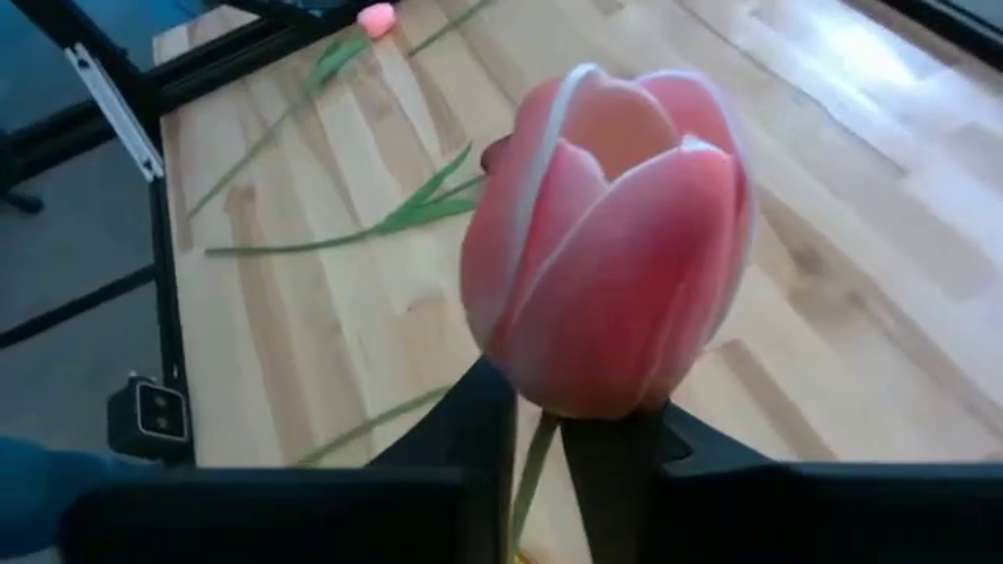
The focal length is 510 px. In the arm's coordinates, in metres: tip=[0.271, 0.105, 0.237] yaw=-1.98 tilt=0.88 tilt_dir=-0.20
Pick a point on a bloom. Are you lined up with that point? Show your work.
Bloom: pixel (604, 242)
Where the gripper would land if lowered vertically: (547, 365)
Gap right in the picture ≈ 0.014 m
Gap up in the picture ≈ 0.002 m
Picture right, in the arm's axes = (cos(yaw), sin(yaw)) = (cos(-1.98), sin(-1.98)) = (-0.398, -0.917)
Picture up, in the arm's axes = (-sin(yaw), cos(yaw)) = (0.917, -0.398)
Move = gap right · picture right + gap up · picture up = 0.014 · (-0.398, -0.917) + 0.002 · (0.917, -0.398) = (-0.004, -0.014) m
Target = tip + move = (0.271, 0.105) + (-0.004, -0.014) = (0.267, 0.091) m
Length of the move = √((-0.004)² + (-0.014)²) = 0.015 m
Lined up (within 0.02 m)? 0.015 < 0.02, so yes
